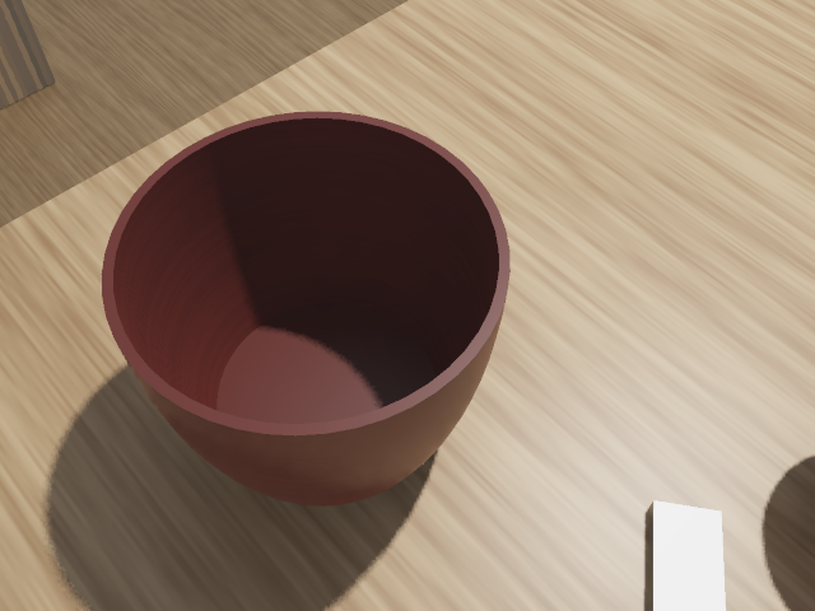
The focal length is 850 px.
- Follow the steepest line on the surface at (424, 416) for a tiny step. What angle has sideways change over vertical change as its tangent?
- Around 2 deg
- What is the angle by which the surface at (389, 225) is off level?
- Around 81 deg
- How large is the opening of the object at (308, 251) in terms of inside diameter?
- Around 10.6 centimetres
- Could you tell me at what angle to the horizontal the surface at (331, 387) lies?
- Around 0 deg
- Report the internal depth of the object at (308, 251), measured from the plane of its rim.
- Around 8.2 centimetres
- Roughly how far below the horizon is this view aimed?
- Around 56 deg
